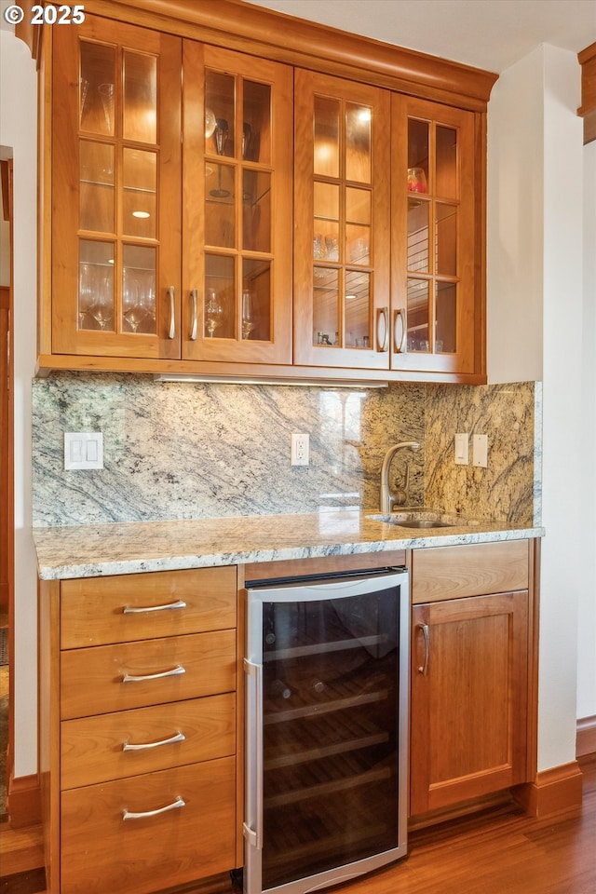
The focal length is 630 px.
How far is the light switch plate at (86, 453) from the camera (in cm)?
204.9
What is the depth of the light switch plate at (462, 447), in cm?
244.7
